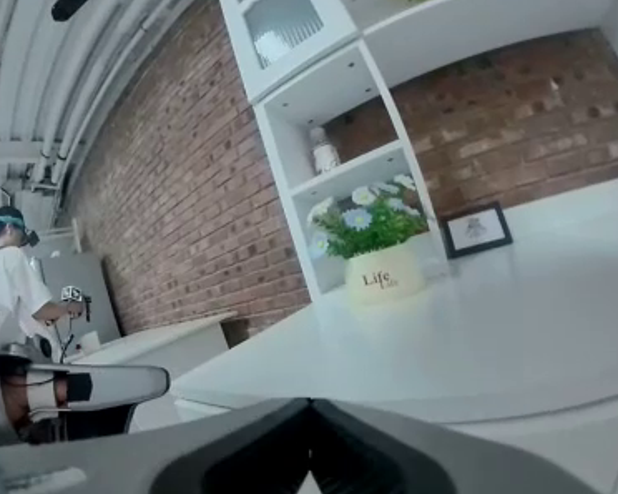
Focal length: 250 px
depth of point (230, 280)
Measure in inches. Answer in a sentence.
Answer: From where the picture was taken, point (230, 280) is about 44.0 inches away.
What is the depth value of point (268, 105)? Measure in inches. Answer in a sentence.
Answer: From where the picture was taken, point (268, 105) is about 22.9 inches away.
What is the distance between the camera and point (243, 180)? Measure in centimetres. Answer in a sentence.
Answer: The distance from the camera to point (243, 180) is 102.8 centimetres.
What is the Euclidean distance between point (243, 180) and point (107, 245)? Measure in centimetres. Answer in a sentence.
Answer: Between point (243, 180) and point (107, 245), the distance is 165.0 centimetres.
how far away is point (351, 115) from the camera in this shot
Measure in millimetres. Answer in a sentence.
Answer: The camera sees point (351, 115) at a depth of 781 millimetres.
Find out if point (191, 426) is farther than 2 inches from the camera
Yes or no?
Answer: yes
